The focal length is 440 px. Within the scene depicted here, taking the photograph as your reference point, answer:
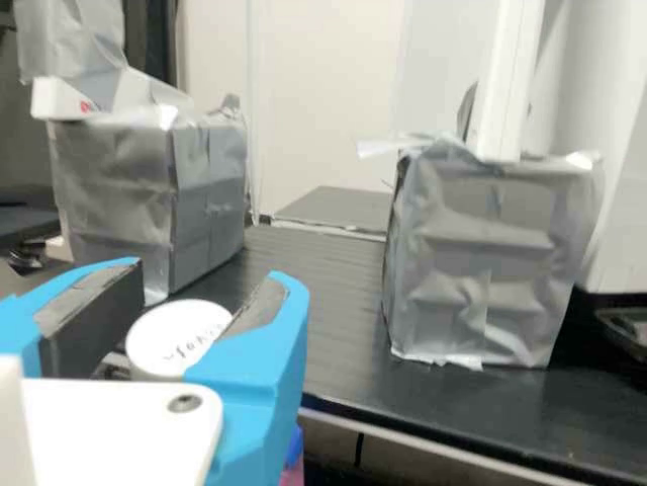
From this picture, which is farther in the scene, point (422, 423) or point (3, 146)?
point (3, 146)

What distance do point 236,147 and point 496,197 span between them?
0.676ft

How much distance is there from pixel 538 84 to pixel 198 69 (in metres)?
1.04

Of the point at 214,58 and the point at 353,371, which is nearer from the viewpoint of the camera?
the point at 353,371

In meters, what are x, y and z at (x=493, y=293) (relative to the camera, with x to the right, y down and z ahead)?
(0.089, 0.027, 0.237)

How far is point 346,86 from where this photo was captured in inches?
40.73

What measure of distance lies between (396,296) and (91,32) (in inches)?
9.83

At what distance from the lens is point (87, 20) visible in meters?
0.28

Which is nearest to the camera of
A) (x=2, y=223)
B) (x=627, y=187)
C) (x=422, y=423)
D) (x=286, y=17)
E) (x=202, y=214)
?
(x=422, y=423)

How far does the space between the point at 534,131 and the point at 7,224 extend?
0.40 metres

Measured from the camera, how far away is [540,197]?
22.0cm

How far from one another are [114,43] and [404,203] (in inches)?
8.94

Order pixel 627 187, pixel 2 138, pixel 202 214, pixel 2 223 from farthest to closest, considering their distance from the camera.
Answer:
pixel 2 138 → pixel 2 223 → pixel 202 214 → pixel 627 187

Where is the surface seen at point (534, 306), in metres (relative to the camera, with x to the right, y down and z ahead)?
(0.110, 0.034, 0.237)

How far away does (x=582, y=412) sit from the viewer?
0.21 m

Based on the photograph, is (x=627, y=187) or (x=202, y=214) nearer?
(x=627, y=187)

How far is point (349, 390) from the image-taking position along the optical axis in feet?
0.71

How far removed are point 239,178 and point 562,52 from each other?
0.784ft

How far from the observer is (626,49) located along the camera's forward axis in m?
0.22

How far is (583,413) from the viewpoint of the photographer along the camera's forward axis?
21.1 centimetres

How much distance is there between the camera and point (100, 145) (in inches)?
11.22

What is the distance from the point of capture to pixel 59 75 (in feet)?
0.89

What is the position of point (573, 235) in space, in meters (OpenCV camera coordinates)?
(0.124, -0.004, 0.224)
